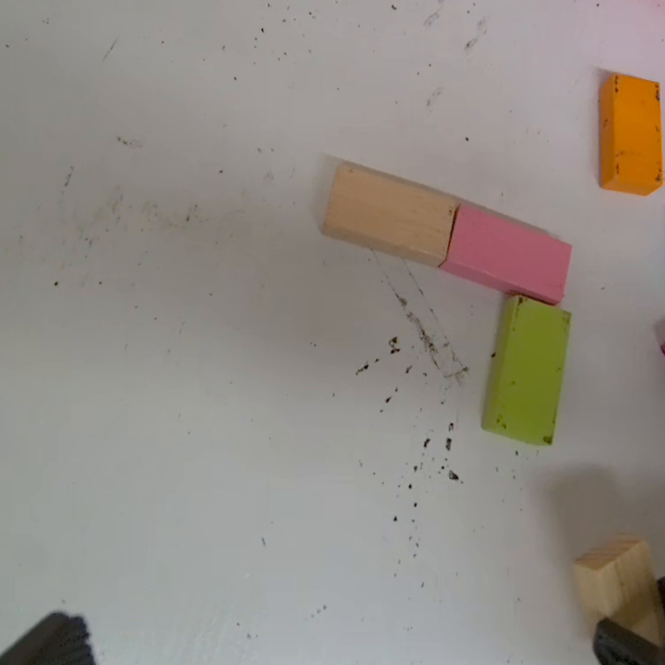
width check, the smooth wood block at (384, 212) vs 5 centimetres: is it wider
no

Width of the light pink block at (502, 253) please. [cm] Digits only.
3.2

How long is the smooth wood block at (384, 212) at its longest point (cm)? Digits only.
5.9

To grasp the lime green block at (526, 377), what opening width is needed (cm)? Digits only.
3.3

